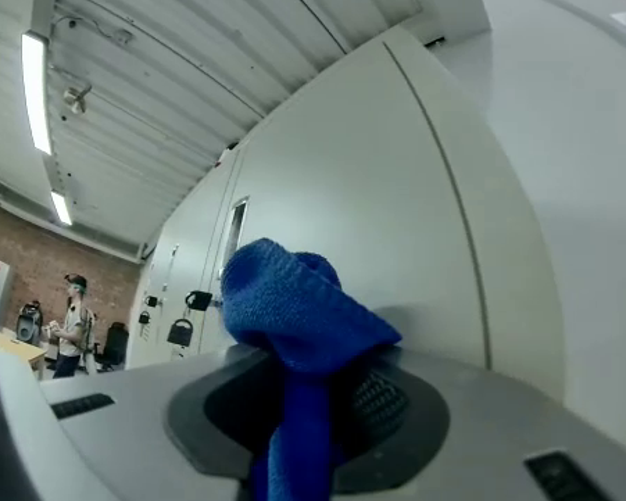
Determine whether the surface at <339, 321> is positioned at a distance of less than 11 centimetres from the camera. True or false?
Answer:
true
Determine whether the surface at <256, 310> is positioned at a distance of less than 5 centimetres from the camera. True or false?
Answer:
false
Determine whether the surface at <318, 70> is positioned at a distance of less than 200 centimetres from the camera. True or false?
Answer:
true
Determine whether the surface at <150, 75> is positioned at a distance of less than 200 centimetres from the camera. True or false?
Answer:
true
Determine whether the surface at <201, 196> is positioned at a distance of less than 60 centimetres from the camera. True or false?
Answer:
true
